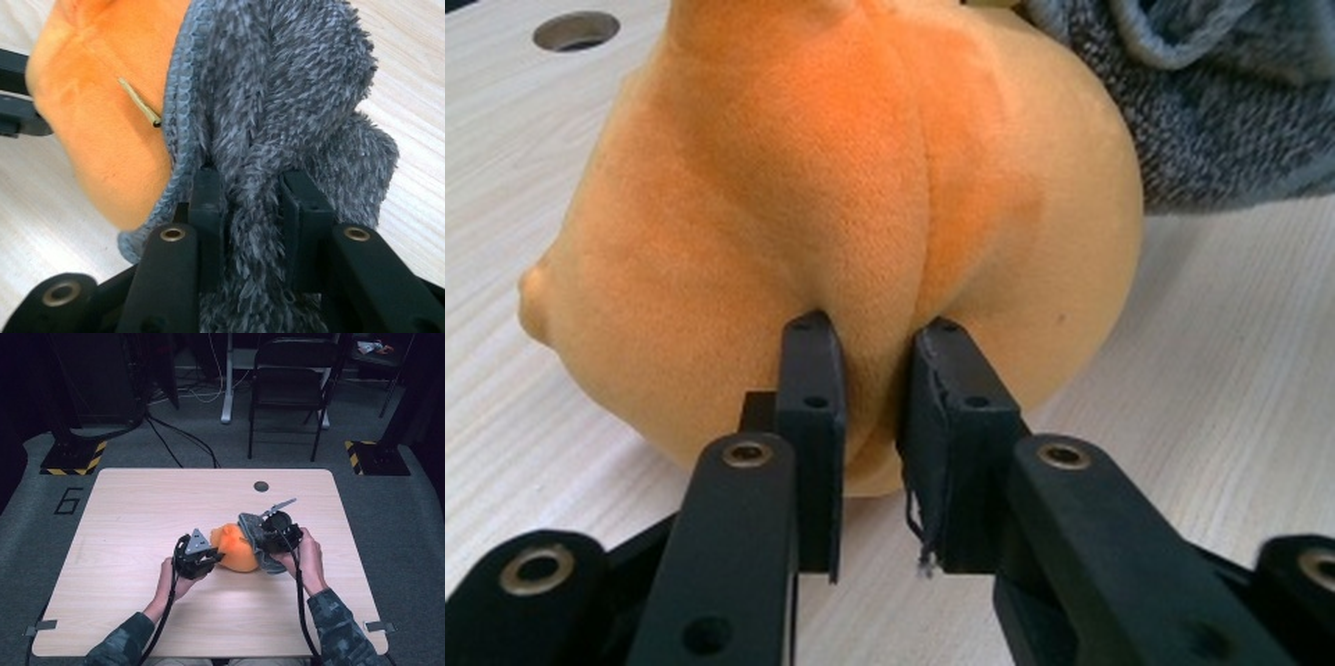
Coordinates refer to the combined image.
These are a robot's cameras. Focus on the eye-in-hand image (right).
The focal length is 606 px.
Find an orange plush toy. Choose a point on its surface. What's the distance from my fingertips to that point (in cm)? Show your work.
Where the fingertips would meet: at (869, 373), depth ~ 11.4 cm
Orange plush toy: at (838, 206), depth ~ 10.6 cm
Ahead = object depth - fingertip depth = 10.6 - 11.4 = -0.8 cm
Right of the fingertips ~ -0.6 cm
Down from the fingertips ~ -3.0 cm
Straight-line distance = sqrt(ahead**2 + right**2 + down**2) = sqrt((-0.8)**2 + (-0.6)**2 + (-3.0)**2) = 3.2 cm
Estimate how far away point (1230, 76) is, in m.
0.14
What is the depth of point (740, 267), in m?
0.10
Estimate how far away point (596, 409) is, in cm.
19.1
